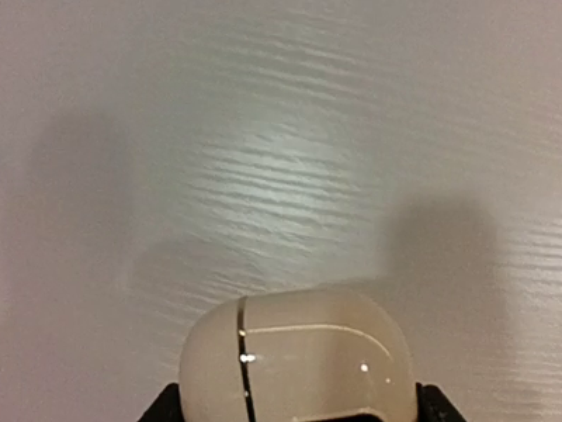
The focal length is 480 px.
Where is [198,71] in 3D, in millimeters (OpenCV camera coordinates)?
(-30, -50, 165)

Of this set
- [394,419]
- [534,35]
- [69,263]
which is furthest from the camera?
[69,263]

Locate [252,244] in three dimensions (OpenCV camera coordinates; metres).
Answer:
(-0.010, 0.011, 0.162)

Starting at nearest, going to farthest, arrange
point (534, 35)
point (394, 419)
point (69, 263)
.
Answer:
point (394, 419), point (534, 35), point (69, 263)

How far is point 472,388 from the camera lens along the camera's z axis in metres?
0.150

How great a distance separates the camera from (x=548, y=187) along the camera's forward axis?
14.7 cm

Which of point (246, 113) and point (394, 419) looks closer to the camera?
point (394, 419)

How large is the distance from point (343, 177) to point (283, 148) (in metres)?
0.023

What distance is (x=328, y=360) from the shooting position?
0.084 meters

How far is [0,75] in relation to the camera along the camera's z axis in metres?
0.178

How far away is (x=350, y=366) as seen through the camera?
0.084 meters

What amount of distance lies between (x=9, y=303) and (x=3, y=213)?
0.037m

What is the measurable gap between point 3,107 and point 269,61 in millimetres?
116

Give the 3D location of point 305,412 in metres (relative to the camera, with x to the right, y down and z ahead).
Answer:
(0.004, 0.037, 0.082)

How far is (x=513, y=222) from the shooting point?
0.149 metres

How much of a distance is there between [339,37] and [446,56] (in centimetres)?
3.8

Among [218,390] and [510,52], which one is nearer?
[218,390]

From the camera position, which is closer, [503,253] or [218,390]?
[218,390]

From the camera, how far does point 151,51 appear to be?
6.61 inches

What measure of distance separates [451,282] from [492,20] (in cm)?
9.4

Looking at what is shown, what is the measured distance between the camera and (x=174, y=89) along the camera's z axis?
16.6 cm

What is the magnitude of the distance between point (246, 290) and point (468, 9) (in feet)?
0.417

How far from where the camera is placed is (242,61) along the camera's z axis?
0.534 feet
